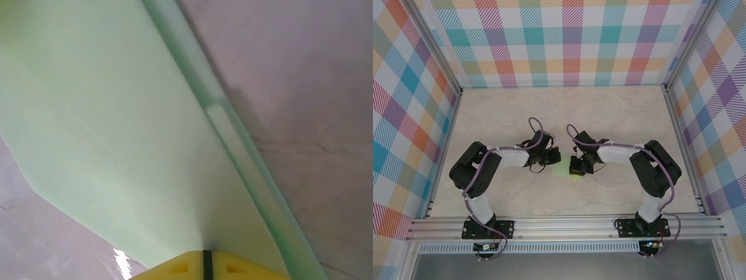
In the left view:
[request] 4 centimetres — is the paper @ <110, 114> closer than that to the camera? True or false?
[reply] False.
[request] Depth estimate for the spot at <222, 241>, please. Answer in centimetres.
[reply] About 8.4 centimetres.
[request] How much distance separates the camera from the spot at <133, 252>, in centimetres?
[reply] About 11.2 centimetres.
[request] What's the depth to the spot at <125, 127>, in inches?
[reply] About 3.4 inches.
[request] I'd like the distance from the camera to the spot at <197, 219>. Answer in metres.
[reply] About 0.086 metres.
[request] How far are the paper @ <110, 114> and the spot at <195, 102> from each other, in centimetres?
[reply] About 2.8 centimetres.
